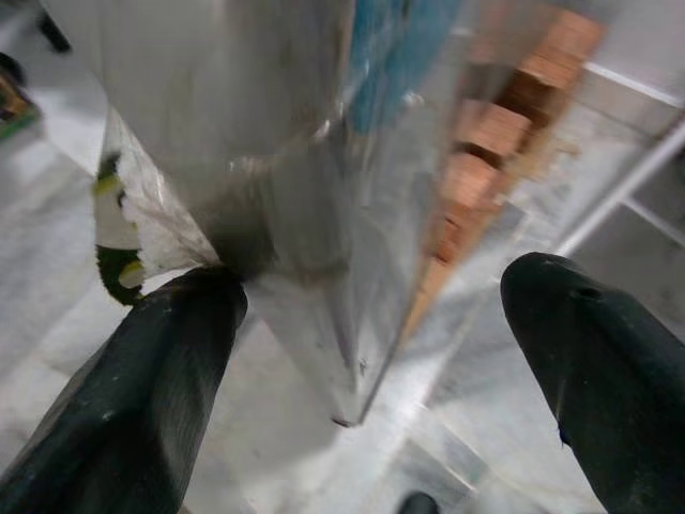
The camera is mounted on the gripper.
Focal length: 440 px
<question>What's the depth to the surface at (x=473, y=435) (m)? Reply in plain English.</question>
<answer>Looking through the camera, the surface at (x=473, y=435) is about 0.681 metres away.</answer>
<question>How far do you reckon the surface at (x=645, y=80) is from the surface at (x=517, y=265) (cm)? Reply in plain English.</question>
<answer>As the crow flies, the surface at (x=645, y=80) to the surface at (x=517, y=265) is 100.9 centimetres.</answer>
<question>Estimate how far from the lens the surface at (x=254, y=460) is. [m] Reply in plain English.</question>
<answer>The range from the camera to the surface at (x=254, y=460) is 0.681 metres.</answer>
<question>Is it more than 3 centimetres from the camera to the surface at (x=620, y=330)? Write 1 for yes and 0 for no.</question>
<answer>1</answer>
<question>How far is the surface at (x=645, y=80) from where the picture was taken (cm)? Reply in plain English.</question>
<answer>The z-distance from the camera to the surface at (x=645, y=80) is 85.9 centimetres.</answer>
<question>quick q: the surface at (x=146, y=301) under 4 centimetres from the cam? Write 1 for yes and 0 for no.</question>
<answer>0</answer>
